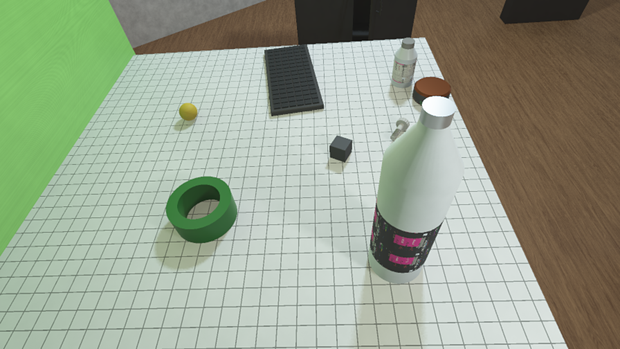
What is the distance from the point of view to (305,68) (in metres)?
0.899

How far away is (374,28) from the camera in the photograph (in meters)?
1.757

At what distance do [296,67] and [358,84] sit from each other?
0.181m

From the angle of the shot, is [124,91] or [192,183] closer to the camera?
[192,183]

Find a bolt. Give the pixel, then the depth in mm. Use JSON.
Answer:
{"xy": [400, 127], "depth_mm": 721}

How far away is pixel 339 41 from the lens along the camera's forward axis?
2.058 meters

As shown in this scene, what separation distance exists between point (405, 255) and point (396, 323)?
0.373ft

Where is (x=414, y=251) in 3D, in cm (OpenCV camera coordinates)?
(13.9, 10.2, 43.6)

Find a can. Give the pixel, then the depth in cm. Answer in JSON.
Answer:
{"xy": [430, 88], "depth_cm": 77.7}

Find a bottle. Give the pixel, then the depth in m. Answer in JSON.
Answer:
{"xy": [415, 193], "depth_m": 0.344}

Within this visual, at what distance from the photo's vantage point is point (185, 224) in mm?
558

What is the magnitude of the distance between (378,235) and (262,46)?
2479mm

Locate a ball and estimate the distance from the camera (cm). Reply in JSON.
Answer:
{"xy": [188, 111], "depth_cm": 78.1}

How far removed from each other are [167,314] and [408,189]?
0.413 m

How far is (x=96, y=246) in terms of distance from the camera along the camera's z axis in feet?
1.953

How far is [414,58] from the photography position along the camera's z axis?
78.7cm

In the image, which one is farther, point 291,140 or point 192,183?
point 291,140

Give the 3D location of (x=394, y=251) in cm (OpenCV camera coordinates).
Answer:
(11.4, 10.4, 44.7)

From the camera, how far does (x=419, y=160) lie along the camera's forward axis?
1.086 ft

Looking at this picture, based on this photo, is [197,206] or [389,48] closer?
[197,206]

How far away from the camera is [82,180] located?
0.705 m
